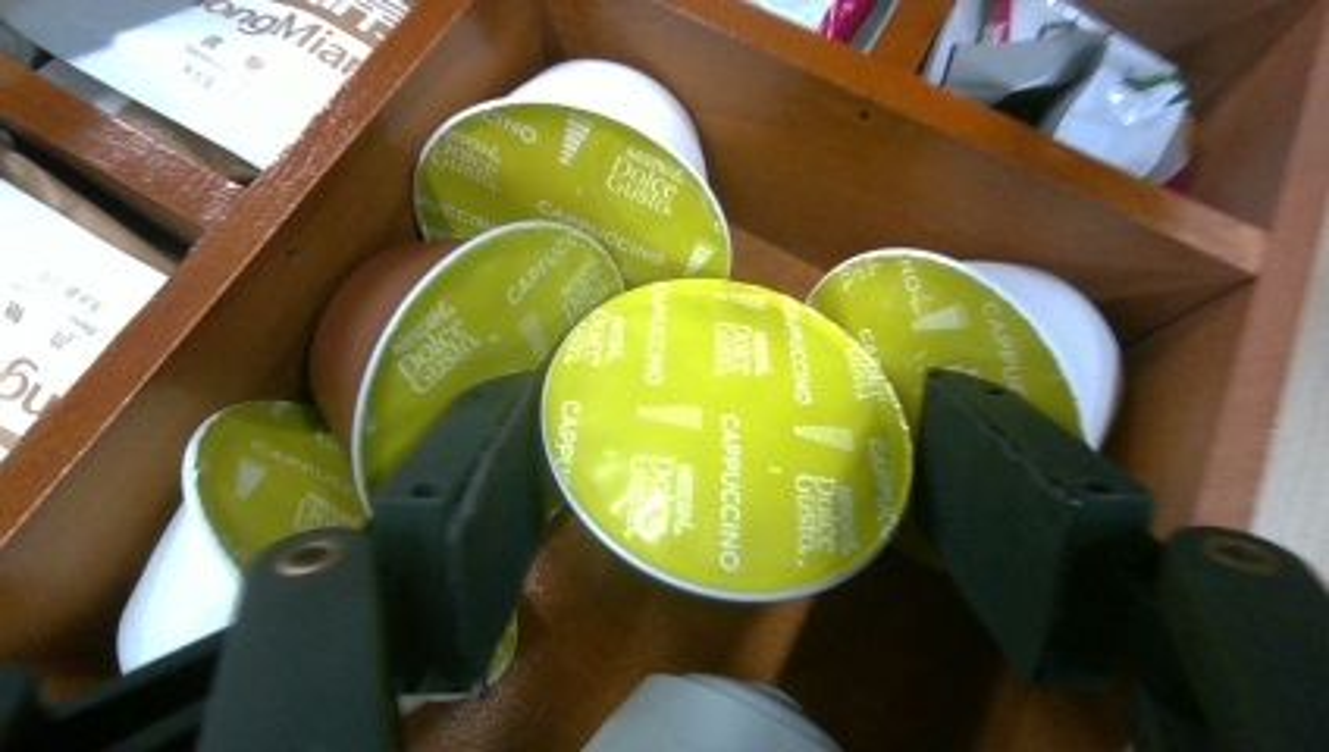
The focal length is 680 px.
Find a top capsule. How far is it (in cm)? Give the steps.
Pixel: (722, 424)
Endpoints: (543, 440), (910, 440)
Size in the image = 910 − 543 = 367 px
Real size ≈ 4.8 cm
Distance = focal length × real size ÷ size in the image = 680 × 4.8 ÷ 367 = 8.9 cm
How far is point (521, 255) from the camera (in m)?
0.09
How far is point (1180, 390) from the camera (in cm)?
9.7
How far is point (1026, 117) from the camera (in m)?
0.11
